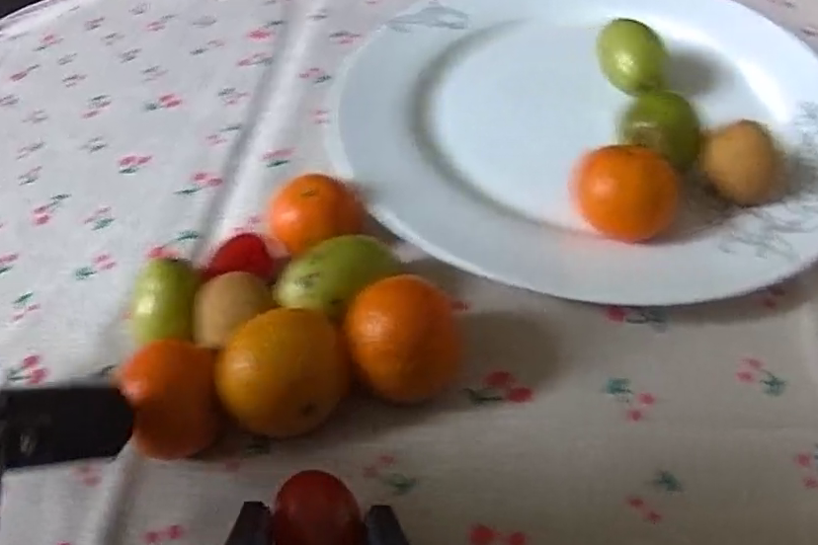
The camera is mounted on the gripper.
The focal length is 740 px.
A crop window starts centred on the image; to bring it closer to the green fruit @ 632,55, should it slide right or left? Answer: right
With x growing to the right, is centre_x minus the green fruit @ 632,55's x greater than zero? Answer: no
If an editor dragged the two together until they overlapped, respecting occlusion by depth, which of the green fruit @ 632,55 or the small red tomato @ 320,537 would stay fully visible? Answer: the small red tomato
